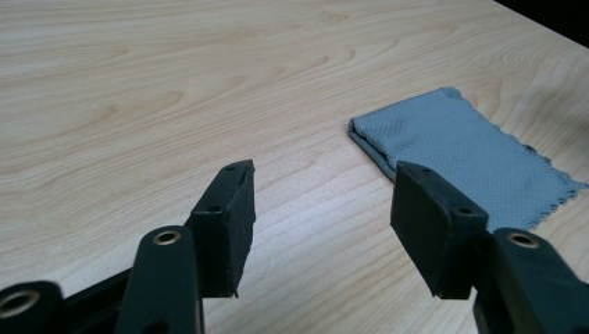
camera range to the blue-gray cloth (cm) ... 23.0
